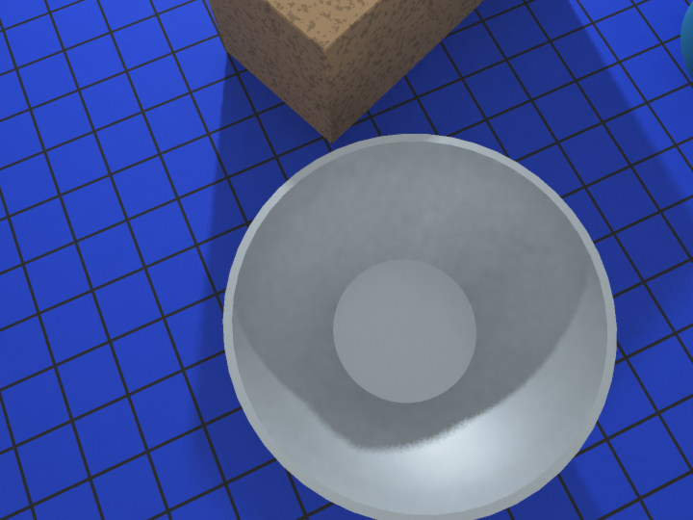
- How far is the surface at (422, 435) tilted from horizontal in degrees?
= 51
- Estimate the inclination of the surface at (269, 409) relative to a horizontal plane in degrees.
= 65
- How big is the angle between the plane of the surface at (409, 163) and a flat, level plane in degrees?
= 63
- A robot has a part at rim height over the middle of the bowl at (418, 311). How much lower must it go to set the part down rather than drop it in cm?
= 6.6
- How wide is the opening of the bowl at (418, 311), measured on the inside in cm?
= 17.1
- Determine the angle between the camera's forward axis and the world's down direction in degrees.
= 14
